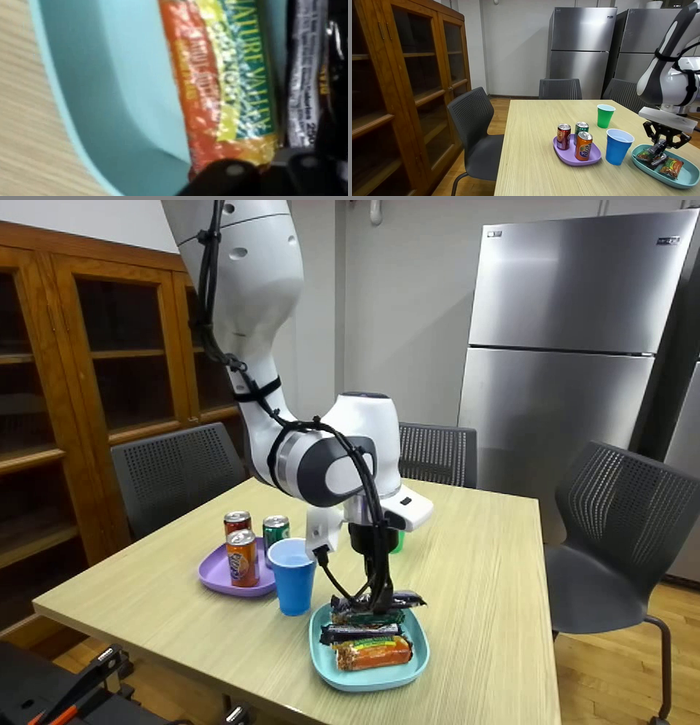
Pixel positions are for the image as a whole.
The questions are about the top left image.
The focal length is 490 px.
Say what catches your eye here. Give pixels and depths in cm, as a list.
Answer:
- black-wrapped bar (308, 5): 16.7 cm
- orange Nature Valley Crunchy bar (217, 51): 18.5 cm
- teal tray (107, 70): 22.7 cm

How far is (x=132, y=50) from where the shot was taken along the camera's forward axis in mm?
226

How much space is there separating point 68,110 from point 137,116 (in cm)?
4.0

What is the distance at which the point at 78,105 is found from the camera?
21.3cm

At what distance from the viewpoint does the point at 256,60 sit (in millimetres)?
187

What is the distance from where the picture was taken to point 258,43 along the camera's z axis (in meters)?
0.184

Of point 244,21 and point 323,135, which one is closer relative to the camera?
point 323,135

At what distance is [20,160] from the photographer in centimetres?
26.7

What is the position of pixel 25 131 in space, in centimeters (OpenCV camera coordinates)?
(-7.0, 1.6, 25.8)

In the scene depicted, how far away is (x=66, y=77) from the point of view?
208 millimetres

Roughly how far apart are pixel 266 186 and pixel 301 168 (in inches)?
0.40

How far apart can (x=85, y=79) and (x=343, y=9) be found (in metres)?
0.122

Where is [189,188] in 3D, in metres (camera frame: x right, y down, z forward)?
(0.004, 0.021, 0.118)

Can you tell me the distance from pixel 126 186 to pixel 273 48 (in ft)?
0.294

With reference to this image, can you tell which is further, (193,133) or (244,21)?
(193,133)

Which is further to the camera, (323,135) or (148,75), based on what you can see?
(148,75)

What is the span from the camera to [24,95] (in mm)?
248

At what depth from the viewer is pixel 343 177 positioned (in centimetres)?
13.8
